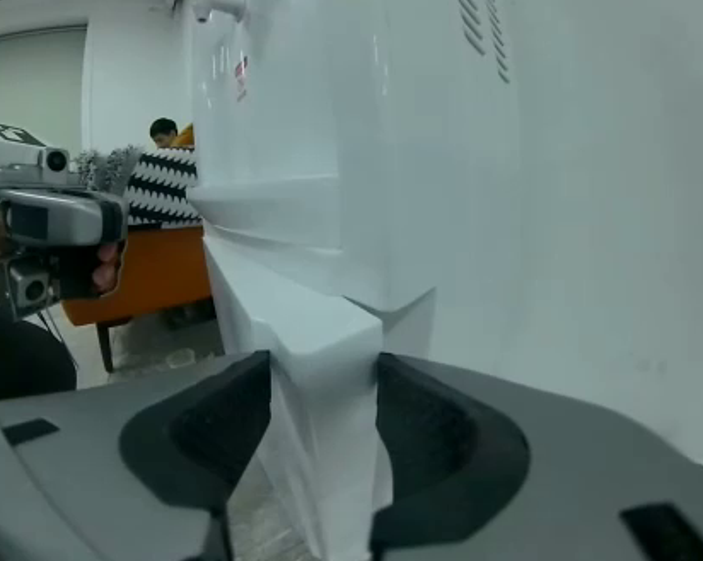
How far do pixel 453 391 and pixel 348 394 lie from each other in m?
0.046

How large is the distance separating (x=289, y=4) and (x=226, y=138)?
0.544 feet

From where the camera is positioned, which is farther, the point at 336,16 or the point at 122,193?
the point at 122,193

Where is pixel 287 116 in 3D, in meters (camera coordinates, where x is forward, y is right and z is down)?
(0.159, -0.046, -0.118)

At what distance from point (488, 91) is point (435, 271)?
0.153 m

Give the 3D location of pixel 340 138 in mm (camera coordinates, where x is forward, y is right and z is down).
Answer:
(99, -4, -60)

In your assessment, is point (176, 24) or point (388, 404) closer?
point (388, 404)

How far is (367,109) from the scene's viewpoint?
0.086 m

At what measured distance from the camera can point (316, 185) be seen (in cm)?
11.0

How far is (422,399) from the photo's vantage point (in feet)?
0.258

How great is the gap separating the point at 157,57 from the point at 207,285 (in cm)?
304.7

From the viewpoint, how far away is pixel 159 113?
1891mm

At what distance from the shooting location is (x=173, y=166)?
19.14 inches

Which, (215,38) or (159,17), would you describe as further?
(159,17)

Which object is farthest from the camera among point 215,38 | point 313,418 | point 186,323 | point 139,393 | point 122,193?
point 186,323

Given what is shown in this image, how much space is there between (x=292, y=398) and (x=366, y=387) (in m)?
0.030

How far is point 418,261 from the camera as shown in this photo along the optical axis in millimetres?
118

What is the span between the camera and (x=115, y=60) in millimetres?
1378

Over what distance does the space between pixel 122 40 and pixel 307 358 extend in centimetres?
362.9

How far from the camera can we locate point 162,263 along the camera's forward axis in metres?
0.552

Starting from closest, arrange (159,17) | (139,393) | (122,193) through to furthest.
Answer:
(139,393) → (122,193) → (159,17)

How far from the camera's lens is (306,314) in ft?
0.356

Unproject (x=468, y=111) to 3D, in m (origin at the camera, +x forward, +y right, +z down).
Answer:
(0.129, 0.074, -0.099)
